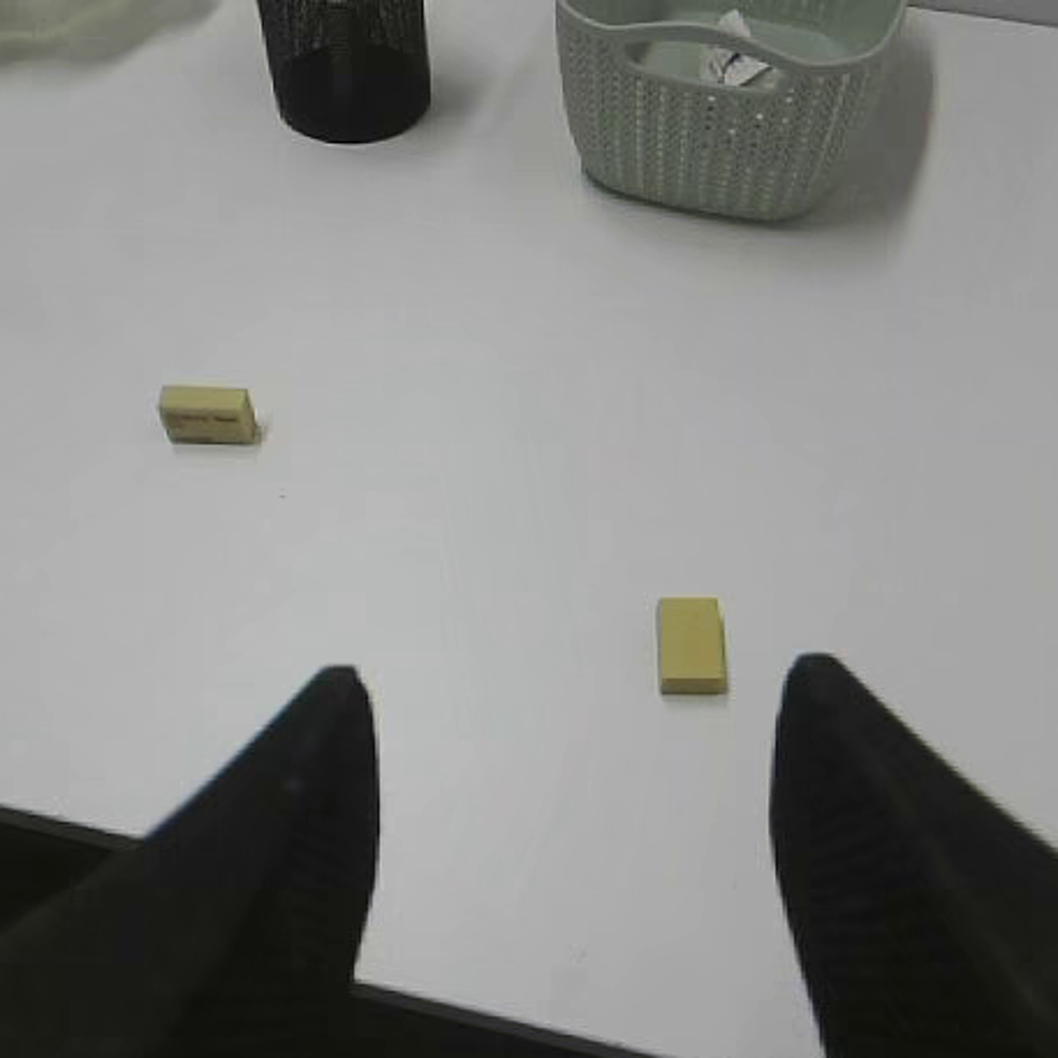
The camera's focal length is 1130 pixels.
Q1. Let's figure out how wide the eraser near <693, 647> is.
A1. Around 2.1 centimeters, I'd say.

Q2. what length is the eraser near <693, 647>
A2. Looks like 3.3 centimeters.

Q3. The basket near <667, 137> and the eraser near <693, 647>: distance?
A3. Best guess: 24.0 centimeters.

